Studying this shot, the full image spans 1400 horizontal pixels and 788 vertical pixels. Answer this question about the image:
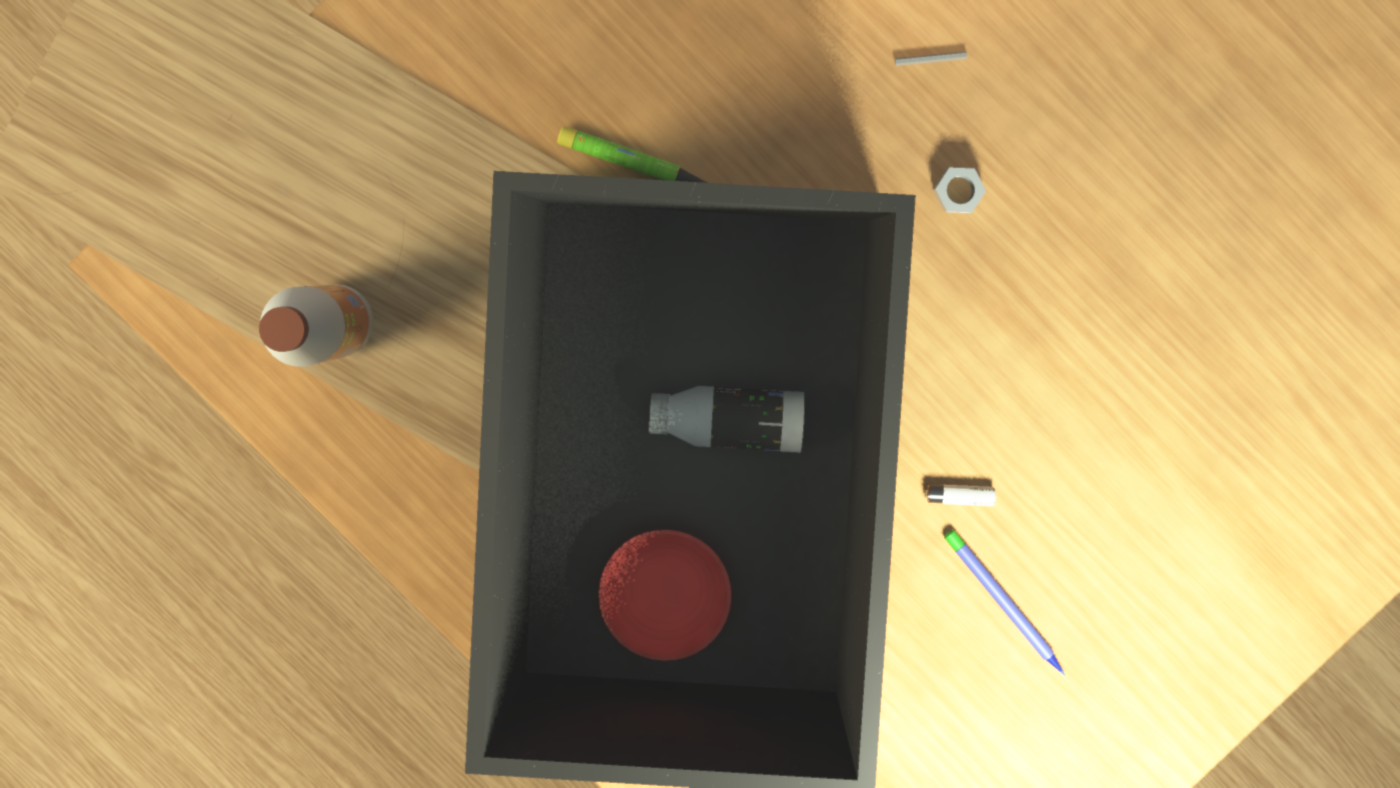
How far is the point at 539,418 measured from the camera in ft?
4.09

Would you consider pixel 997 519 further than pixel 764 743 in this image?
Yes

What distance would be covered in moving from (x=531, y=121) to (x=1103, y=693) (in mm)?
613

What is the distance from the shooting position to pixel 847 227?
123.1 cm

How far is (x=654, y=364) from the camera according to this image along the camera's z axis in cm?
124.2

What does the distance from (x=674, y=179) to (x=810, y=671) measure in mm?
386

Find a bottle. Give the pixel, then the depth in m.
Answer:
(315,324), 1.116 m

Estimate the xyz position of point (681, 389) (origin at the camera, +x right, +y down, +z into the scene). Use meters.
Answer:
(-0.014, -0.003, 1.243)

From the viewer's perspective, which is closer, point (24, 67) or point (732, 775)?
point (732, 775)

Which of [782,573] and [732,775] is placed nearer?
[732,775]

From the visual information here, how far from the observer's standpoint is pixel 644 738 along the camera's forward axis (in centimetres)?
110.7

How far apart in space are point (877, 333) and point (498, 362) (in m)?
0.25

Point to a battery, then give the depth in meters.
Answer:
(961,494), 1.237 meters

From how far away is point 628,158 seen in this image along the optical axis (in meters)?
1.22

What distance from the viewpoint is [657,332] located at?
1.24 m

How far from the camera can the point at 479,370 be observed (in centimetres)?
124.8

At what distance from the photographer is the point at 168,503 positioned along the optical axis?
76.27 inches

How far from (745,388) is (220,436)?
928mm

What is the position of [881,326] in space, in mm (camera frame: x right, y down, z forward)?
(117, -44, 1066)
